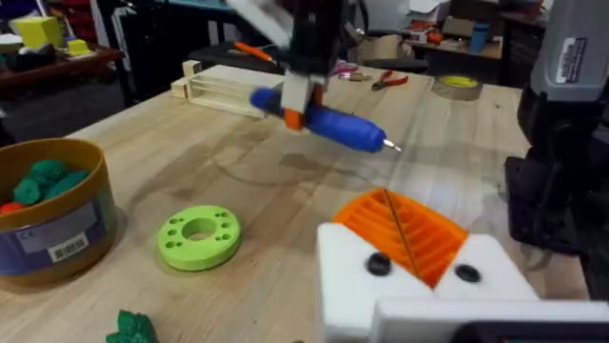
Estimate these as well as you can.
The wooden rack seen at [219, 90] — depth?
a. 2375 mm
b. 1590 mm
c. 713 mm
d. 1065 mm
c
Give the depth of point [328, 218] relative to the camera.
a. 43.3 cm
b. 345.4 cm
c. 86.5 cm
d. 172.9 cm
a
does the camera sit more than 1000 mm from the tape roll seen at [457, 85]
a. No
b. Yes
a
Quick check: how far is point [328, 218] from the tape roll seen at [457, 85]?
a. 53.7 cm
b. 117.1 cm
a
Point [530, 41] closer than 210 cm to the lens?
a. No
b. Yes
b
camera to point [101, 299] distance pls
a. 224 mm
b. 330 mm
b
